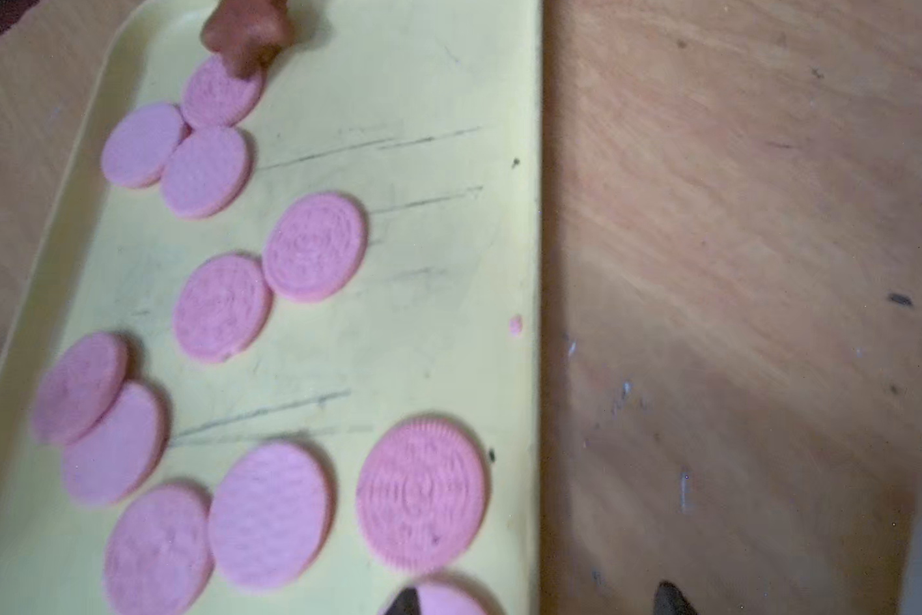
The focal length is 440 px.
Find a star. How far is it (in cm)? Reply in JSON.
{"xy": [247, 30], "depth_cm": 19.6}
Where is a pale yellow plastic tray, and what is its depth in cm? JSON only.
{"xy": [398, 109], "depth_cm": 18.3}
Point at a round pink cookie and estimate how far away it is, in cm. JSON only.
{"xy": [77, 391], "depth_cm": 17.3}
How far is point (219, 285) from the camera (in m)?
0.17
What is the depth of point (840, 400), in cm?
12.1
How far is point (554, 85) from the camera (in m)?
0.17
